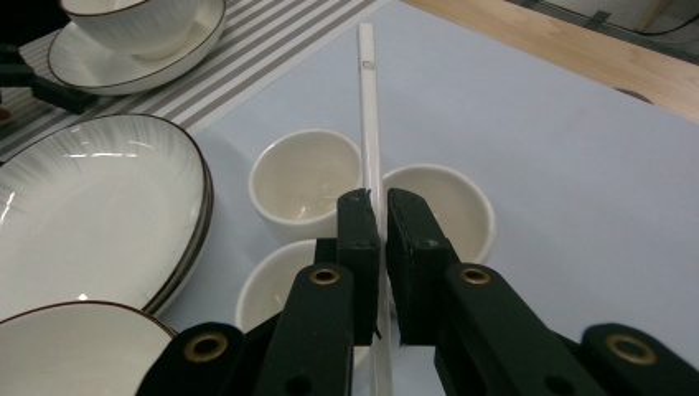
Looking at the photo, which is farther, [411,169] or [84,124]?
[84,124]

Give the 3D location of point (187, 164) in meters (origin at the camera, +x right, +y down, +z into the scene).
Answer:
(-0.115, -0.024, 0.256)

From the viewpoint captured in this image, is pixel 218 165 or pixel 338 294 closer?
pixel 338 294

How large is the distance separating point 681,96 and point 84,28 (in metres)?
0.509

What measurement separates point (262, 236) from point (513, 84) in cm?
23.4

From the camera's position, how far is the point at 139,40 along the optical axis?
318mm

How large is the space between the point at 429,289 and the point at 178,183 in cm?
23.1

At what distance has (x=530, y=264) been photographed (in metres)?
0.214

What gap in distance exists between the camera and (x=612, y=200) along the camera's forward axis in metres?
0.229

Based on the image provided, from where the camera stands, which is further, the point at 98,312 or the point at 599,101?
the point at 599,101

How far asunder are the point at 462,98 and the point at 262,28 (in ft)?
0.750

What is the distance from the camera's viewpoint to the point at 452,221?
0.612 ft

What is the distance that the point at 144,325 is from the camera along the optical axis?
0.142 meters

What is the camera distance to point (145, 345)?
0.155 metres

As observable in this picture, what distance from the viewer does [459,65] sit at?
316mm

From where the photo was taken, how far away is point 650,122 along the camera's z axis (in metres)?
0.258

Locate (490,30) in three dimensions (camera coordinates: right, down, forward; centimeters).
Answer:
(14.7, -17.3, 36.8)

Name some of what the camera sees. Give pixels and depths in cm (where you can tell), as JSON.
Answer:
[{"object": "cups", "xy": [300, 177], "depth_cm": 22.3}, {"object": "stick", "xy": [368, 124]}]
